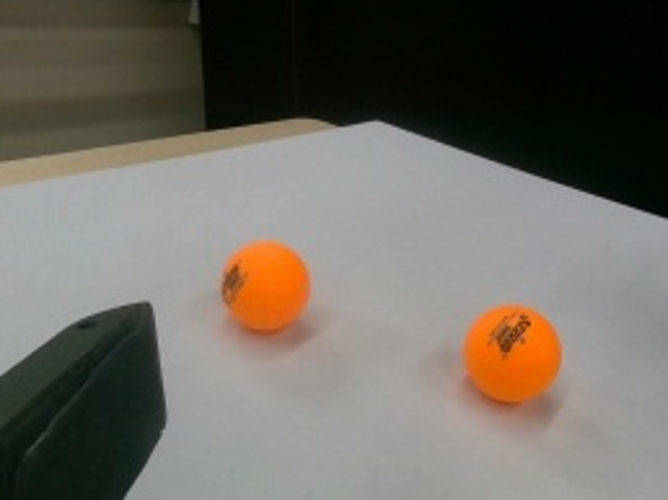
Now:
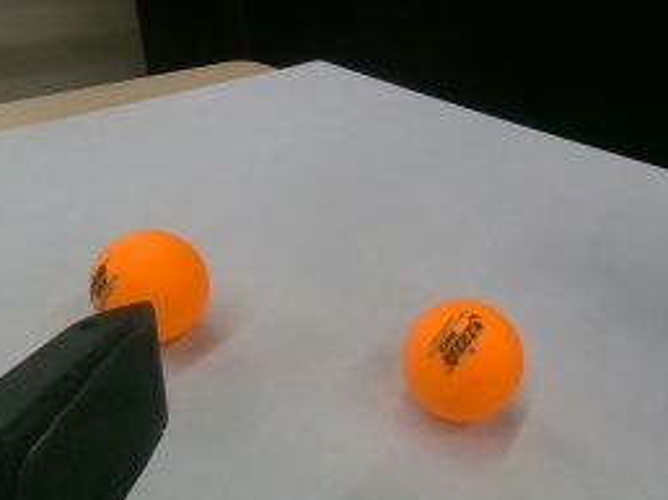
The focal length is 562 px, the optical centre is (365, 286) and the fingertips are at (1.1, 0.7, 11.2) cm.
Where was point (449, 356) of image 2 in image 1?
[504, 344]
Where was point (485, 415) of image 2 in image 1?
[529, 398]
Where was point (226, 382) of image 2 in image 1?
[322, 363]
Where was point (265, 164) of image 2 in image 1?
[338, 203]
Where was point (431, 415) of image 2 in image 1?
[485, 397]
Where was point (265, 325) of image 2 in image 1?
[349, 324]
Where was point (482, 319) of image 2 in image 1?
[530, 319]
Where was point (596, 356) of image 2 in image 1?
[621, 367]
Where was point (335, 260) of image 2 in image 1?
[403, 279]
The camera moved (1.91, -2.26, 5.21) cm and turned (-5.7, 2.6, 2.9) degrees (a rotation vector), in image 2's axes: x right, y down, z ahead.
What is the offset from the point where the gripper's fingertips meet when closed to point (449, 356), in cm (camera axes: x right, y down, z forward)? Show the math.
In image 1: (504, 344)
Lens distortion: small
Corrected for the turn = (504, 344) rotated by (5.7, -2.6, -2.9) degrees = (478, 281)
Shift in y = 281 − 356 = -75 px
Pixels from centre = 281 − 286 = -5 px
Depth = (focal length × move down − pixels from centre × move ahead) ÷ shift = (562 × (-2.26) − (-5) × 5.21) ÷ (-75) = (-1270.12 − (-26.05)) ÷ (-75) = -1244.07 ÷ (-75) = 16.6 cm
Right of the camera = (x − centre x) × depth ÷ focal length = (449 − 365) × 16.6 ÷ 562 = 2.5 cm
Down from the camera = (y − centre y) × depth ÷ focal length = (356 − 286) × 16.6 ÷ 562 = 2.1 cm
From the fingertips = (right, down, depth) − fingertips = (2.5, 2.1, 16.6) − (1.1, 0.7, 11.2) = (1.4, 1.4, 5.4) cm
Would closing now pinch that exact spot? no
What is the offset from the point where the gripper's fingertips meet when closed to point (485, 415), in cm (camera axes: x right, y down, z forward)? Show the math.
In image 1: (529, 398)
Lens distortion: small
Corrected for the turn = (529, 398) rotated by (5.7, -2.6, -2.9) degrees = (503, 332)
Shift in y = 332 − 415 = -83 px
Pixels from centre = 332 − 286 = 46 px
Depth = (focal length × move down − pixels from centre × move ahead) ÷ shift = (562 × (-2.26) − 46 × 5.21) ÷ (-83) = (-1270.12 − 239.66) ÷ (-83) = -1509.78 ÷ (-83) = 18.2 cm
Right of the camera = (x − centre x) × depth ÷ focal length = (485 − 365) × 18.2 ÷ 562 = 3.9 cm
Down from the camera = (y − centre y) × depth ÷ focal length = (415 − 286) × 18.2 ÷ 562 = 4.2 cm
From the fingertips = (right, down, depth) − fingertips = (3.9, 4.2, 18.2) − (1.1, 0.7, 11.2) = (2.8, 3.5, 7.0) cm
Would closing now pinch that exact spot? no
